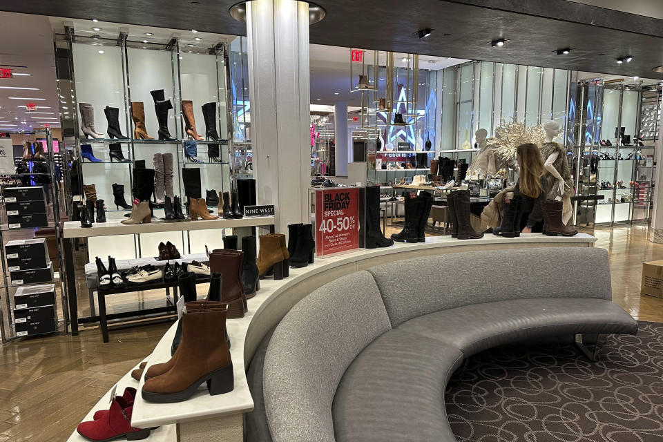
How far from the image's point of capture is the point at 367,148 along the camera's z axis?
10359 millimetres

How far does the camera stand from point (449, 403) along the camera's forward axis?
8.84ft

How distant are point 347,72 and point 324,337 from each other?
33.7 feet

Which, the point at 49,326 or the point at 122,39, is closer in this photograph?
the point at 49,326

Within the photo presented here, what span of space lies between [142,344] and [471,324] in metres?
2.63

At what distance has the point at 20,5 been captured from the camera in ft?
12.5

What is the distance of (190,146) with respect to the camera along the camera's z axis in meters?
5.42

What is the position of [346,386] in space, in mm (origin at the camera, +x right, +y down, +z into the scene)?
(68, 753, 2023)

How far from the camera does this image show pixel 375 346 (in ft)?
8.04

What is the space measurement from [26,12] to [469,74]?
10.7 meters

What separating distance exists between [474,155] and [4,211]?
10323 mm

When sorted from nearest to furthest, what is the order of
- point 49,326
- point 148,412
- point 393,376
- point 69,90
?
point 148,412, point 393,376, point 49,326, point 69,90

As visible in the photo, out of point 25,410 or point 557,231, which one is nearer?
point 25,410

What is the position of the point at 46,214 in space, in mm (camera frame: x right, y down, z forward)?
(-2417, -56, 3770)

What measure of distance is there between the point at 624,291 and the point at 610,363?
2324 millimetres

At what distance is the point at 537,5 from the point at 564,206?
7.29ft

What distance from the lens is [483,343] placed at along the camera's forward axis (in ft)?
8.86

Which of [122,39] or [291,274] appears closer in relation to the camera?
[291,274]

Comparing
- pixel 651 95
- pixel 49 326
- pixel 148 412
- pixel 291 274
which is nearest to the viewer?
pixel 148 412

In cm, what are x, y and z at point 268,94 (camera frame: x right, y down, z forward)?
(-51, -102, 359)

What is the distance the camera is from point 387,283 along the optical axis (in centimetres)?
285

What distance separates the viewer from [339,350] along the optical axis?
2.14m

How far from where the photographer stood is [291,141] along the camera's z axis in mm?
3658
